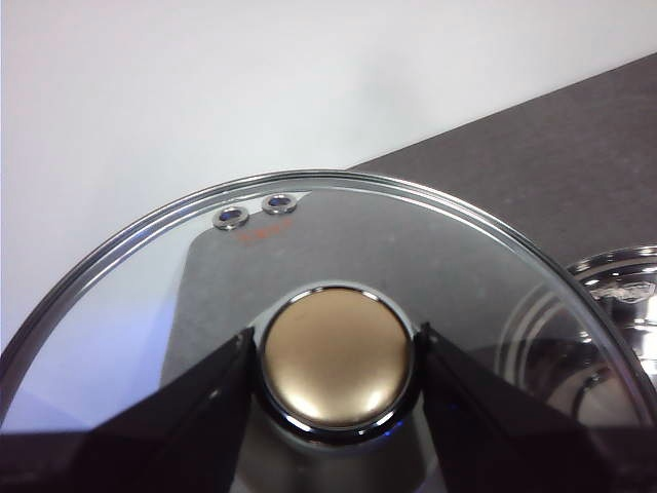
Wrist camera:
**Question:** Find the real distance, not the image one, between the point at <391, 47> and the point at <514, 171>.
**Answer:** The point at <391, 47> and the point at <514, 171> are 26.3 centimeters apart.

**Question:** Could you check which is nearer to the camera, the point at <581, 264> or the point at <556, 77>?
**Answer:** Of the point at <581, 264> and the point at <556, 77>, nearest the camera position is the point at <581, 264>.

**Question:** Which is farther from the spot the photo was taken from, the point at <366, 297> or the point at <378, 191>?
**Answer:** Measured from the camera, the farther of the point at <366, 297> and the point at <378, 191> is the point at <378, 191>.

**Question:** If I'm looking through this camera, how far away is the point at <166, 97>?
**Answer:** The point at <166, 97> appears at a camera distance of 70.3 centimeters.

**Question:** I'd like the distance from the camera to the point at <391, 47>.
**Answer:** The depth of the point at <391, 47> is 70.7 centimeters.

